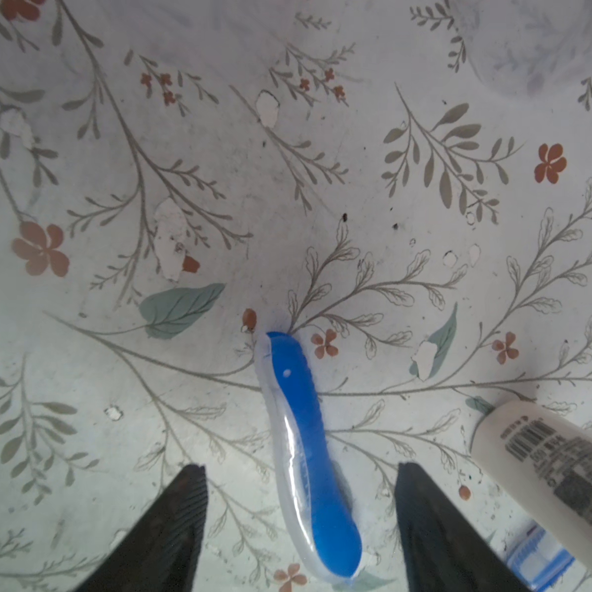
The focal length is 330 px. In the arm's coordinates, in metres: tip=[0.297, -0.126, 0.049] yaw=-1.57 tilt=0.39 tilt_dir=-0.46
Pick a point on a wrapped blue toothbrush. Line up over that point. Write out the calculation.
Wrapped blue toothbrush: pixel (309, 445)
Spot straight below the gripper: (294, 419)
Offset right in the picture: about 0.006 m
Offset up in the picture: about -0.011 m
Picture right, in the arm's axes = (cos(yaw), sin(yaw)) = (cos(-1.57), sin(-1.57)) = (0.001, -1.000)
Picture up, in the arm's axes = (-sin(yaw), cos(yaw)) = (1.000, 0.001)
Move = offset right * picture right + offset up * picture up = 0.006 * (0.001, -1.000) + (-0.011) * (1.000, 0.001) = (-0.011, -0.006) m
New position = tip + move = (0.297, -0.126) + (-0.011, -0.006) = (0.286, -0.132) m
Distance to move = sqrt((-0.011)^2 + (-0.006)^2) = 0.013 m
Already lined up (within 0.02 m)? 0.013 < 0.02, so yes
